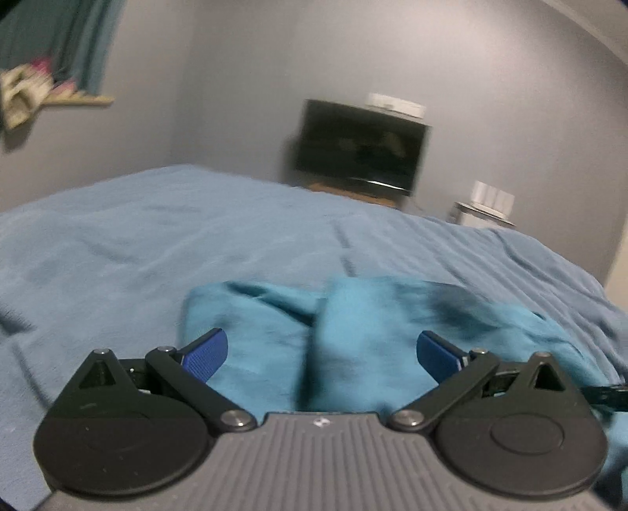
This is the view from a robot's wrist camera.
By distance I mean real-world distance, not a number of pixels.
1. Tell me how far it is between the spot at pixel <361, 137> and the spot at pixel <464, 209>. Reply in plain English.
approx 2.8 ft
2. Tell me how far it is between the spot at pixel <487, 252> and the spot at pixel <282, 298>. Reply in plain English.
approx 2.5 ft
3. Tell me how far it is between the spot at pixel <385, 166> and the spot at pixel <362, 210>. Reply in plain English.
approx 3.1 ft
4. If I'm looking through this camera, how far away is the spot at pixel <487, 252>? Reply in plain English.
2.7 ft or so.
5. Of the spot at pixel <362, 210> and the spot at pixel <282, 298>, is the latter farther from the camera? Yes or no?
no
6. How far back from the lens is the spot at pixel <502, 45>? Reply in plain English.
About 4.5 ft from the camera.
7. Range to the spot at pixel <464, 209>? Reply in plain English.
Estimated at 5.9 ft.
